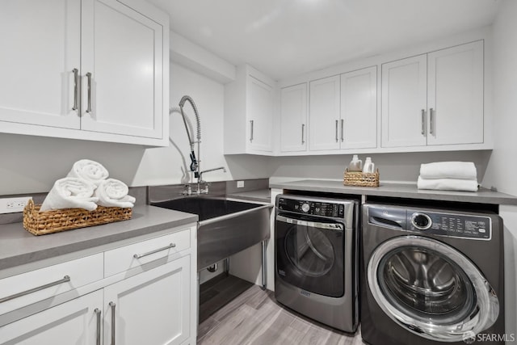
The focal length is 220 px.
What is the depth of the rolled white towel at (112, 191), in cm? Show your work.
Edge pixels: (95, 196), (133, 197)
Real size ≈ 19.3 cm
Size in pixels = √((133 − 95)² + (197 − 196)²) = 38 px
Depth = focal length × real size ÷ size in pixels = 220 × 19.3 ÷ 38 = 111.7 cm
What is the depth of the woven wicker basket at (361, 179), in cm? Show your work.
Edge pixels: (343, 178), (379, 178)
Real size ≈ 29.8 cm
Size in pixels = 379 − 343 = 36 px
Depth = focal length × real size ÷ size in pixels = 220 × 29.8 ÷ 36 = 182.1 cm
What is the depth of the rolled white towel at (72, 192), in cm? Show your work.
Edge pixels: (40, 206), (97, 205)
Real size ≈ 25.4 cm
Size in pixels = √((97 − 40)² + (206 − 205)²) = 57 px
Depth = focal length × real size ÷ size in pixels = 220 × 25.4 ÷ 57 = 98.0 cm
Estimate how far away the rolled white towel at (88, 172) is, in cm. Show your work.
Edge pixels: (72, 166), (108, 177)
Real size ≈ 19.1 cm
Size in pixels = √((108 − 72)² + (177 − 166)²) = 38 px
Depth = focal length × real size ÷ size in pixels = 220 × 19.1 ÷ 38 = 110.6 cm
